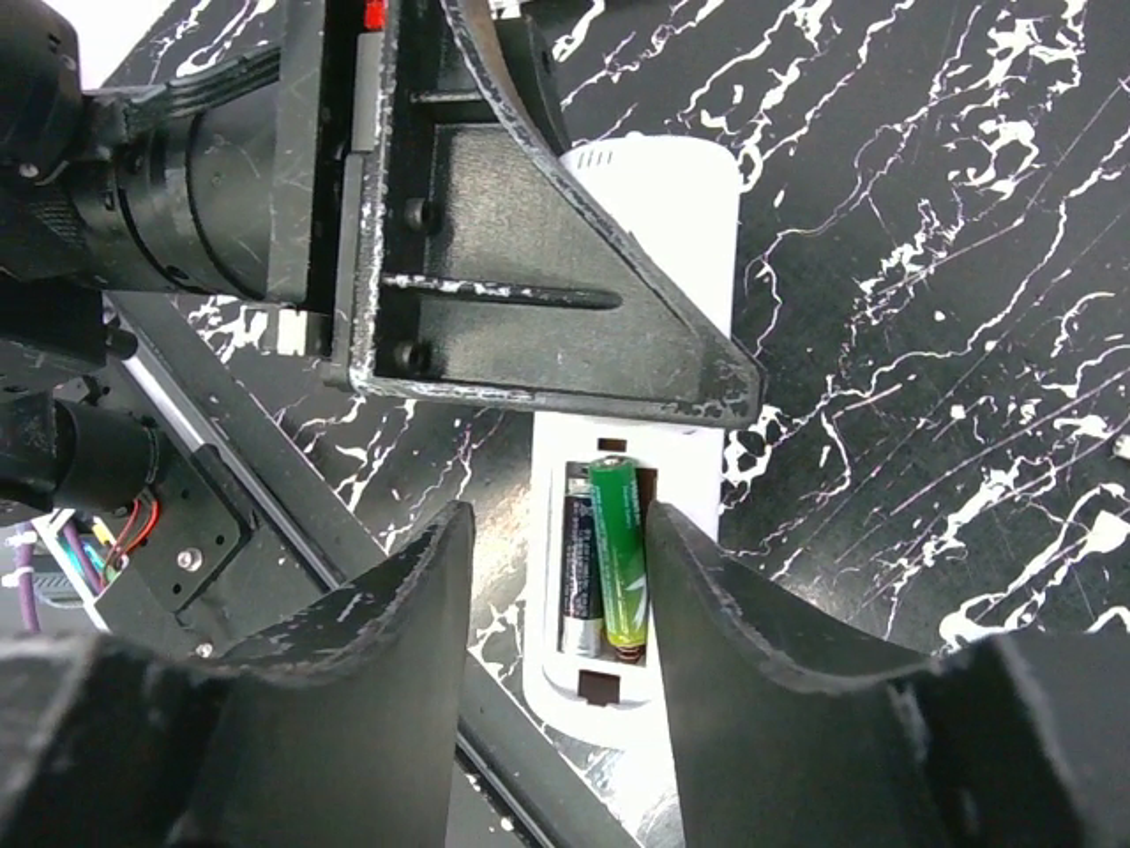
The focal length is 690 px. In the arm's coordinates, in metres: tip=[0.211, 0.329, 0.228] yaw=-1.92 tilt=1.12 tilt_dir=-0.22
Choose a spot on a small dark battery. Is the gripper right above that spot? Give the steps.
Small dark battery: at (583, 608)
Going straight down, the gripper lands at: (571, 524)
Offset right in the image ≈ 0.001 m
Offset up in the image ≈ -0.019 m
Image right, in the arm's axes = (cos(yaw), sin(yaw)) = (cos(-1.92), sin(-1.92)) = (-0.342, -0.940)
Image up, in the arm's axes = (-sin(yaw), cos(yaw)) = (0.940, -0.342)
Move = offset right × image right + offset up × image up = 0.001 × (-0.342, -0.940) + (-0.019) × (0.940, -0.342) = (-0.018, 0.006) m
New position = tip + move = (0.211, 0.329) + (-0.018, 0.006) = (0.193, 0.335) m
Length of the move = √((-0.018)² + 0.006²) = 0.019 m
Lined up (within 0.02 m)? 0.019 < 0.02, so yes
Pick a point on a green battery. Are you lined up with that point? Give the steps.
Green battery: at (613, 472)
Going straight down, the gripper lands at: (571, 524)
Offset right in the image ≈ 0.011 m
Offset up in the image ≈ 0.009 m
Image right, in the arm's axes = (cos(yaw), sin(yaw)) = (cos(-1.92), sin(-1.92)) = (-0.342, -0.940)
Image up, in the arm's axes = (-sin(yaw), cos(yaw)) = (0.940, -0.342)
Move = offset right × image right + offset up × image up = 0.011 × (-0.342, -0.940) + 0.009 × (0.940, -0.342) = (0.005, -0.013) m
New position = tip + move = (0.211, 0.329) + (0.005, -0.013) = (0.216, 0.316) m
Length of the move = √(0.005² + (-0.013)²) = 0.014 m
Lined up (within 0.02 m)? 0.014 < 0.02, so yes
